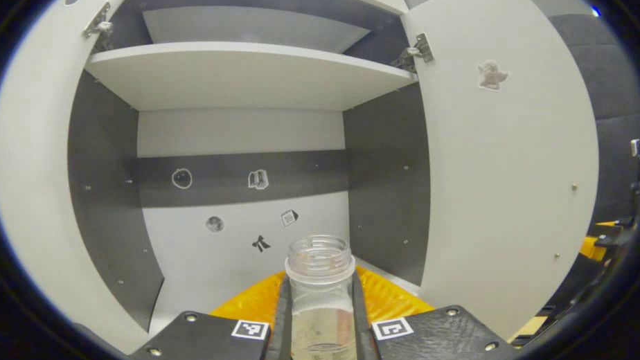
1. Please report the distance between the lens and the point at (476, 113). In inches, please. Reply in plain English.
The point at (476, 113) lies at roughly 8.9 inches from the camera.
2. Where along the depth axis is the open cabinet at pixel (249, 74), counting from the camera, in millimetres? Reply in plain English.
The open cabinet at pixel (249, 74) is at a depth of 282 millimetres.
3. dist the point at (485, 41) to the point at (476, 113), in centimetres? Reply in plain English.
The actual distance between the point at (485, 41) and the point at (476, 113) is close to 12.1 centimetres.
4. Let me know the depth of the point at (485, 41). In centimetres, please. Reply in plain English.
The point at (485, 41) is at a depth of 17.4 centimetres.
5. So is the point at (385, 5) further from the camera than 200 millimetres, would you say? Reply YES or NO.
YES
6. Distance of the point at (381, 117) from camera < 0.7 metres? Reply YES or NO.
YES
